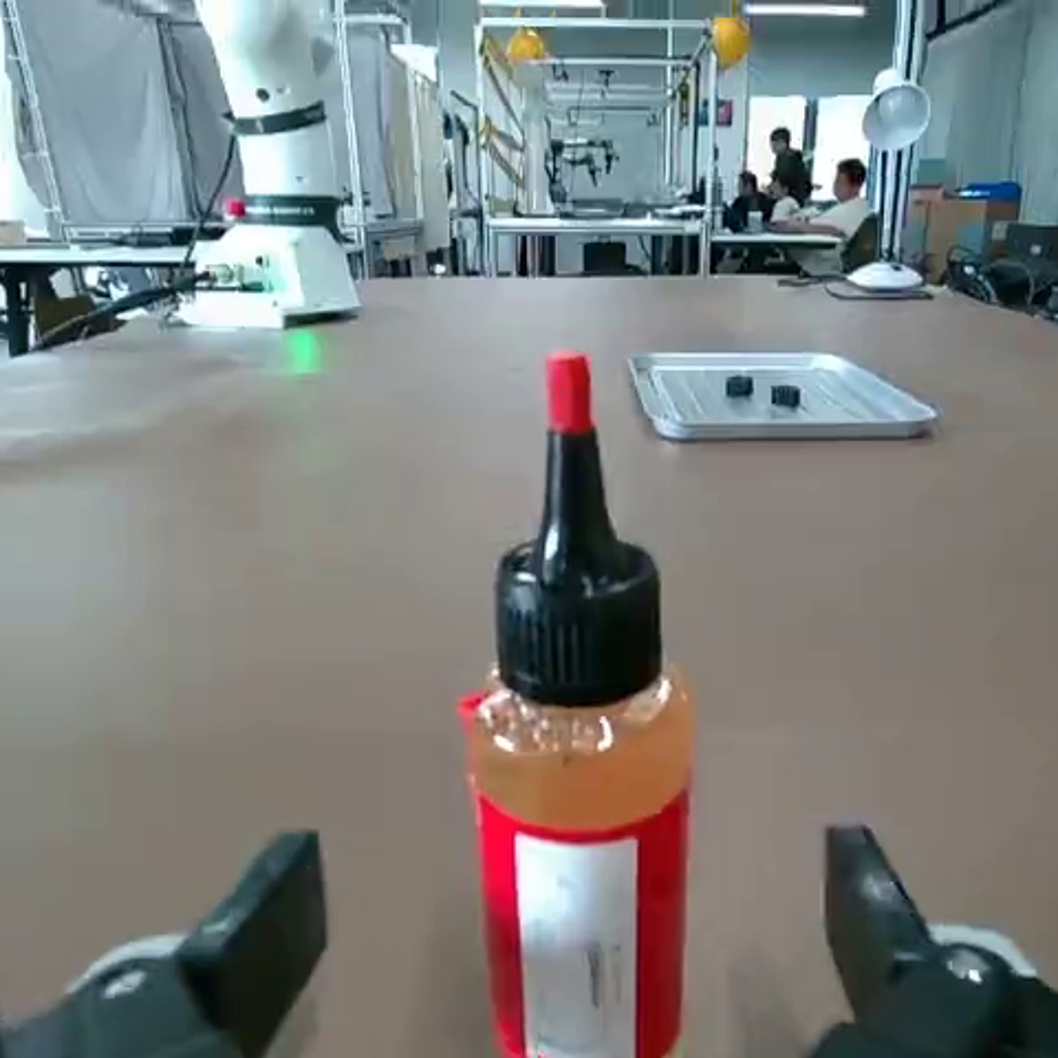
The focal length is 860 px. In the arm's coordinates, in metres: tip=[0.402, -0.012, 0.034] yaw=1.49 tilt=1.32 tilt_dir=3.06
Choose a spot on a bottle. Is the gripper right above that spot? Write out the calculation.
Bottle: at (578, 728)
Going straight down, the gripper lands at: (585, 994)
Offset right in the image ≈ 0.002 m
Offset up in the image ≈ -0.030 m (measured parallel to the ground, though from here the point appears above the landing spot)
Image right, in the arm's axes = (cos(yaw), sin(yaw)) = (cos(1.49), sin(1.49)) = (0.081, 0.997)
Image up, in the arm's axes = (-sin(yaw), cos(yaw)) = (-0.997, 0.081)
Move = offset right × image right + offset up × image up = 0.002 × (0.081, 0.997) + (-0.030) × (-0.997, 0.081) = (0.030, 0.000) m
Target = tip + move = (0.402, -0.012) + (0.030, 0.000) = (0.432, -0.012) m
Distance to move = √(0.030² + 0.000²) = 0.030 m
Lined up (within 0.02 m)? 0.030 ≥ 0.02, so no
